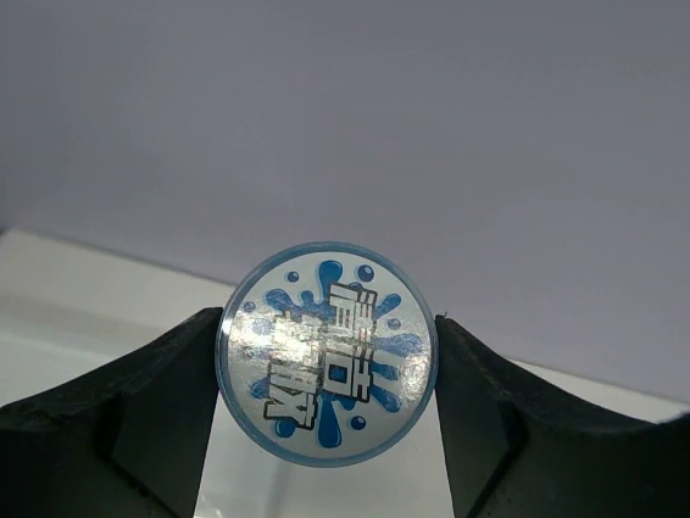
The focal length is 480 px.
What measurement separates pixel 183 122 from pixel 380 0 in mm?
121

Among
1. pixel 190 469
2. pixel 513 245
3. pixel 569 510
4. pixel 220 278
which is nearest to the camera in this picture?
pixel 569 510

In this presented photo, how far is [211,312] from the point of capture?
0.459 feet

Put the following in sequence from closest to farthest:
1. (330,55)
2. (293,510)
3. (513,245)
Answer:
(330,55) < (513,245) < (293,510)

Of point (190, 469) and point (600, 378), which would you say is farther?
point (600, 378)

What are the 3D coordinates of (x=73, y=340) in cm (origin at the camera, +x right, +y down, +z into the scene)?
(-22.1, 6.6, 38.6)

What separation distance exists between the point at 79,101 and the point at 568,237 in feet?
0.898

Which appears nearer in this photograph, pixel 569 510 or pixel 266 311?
pixel 569 510

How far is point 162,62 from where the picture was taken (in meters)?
0.211

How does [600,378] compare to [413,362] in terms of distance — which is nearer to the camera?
[413,362]

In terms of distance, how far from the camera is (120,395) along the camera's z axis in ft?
0.267

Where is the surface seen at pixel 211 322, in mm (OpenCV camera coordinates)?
(-37, 18, 132)

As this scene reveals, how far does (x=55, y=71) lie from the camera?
226mm

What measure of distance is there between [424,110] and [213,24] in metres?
0.093

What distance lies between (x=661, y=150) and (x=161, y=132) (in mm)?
240

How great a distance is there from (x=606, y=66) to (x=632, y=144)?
47 mm

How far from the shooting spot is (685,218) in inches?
9.68

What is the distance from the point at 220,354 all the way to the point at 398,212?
0.574 ft

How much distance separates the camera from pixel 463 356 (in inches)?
4.21

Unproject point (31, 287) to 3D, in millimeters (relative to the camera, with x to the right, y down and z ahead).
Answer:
(-265, 24, 401)

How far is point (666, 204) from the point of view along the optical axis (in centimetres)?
23.8

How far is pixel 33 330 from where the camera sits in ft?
1.257

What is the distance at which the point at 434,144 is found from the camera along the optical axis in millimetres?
229
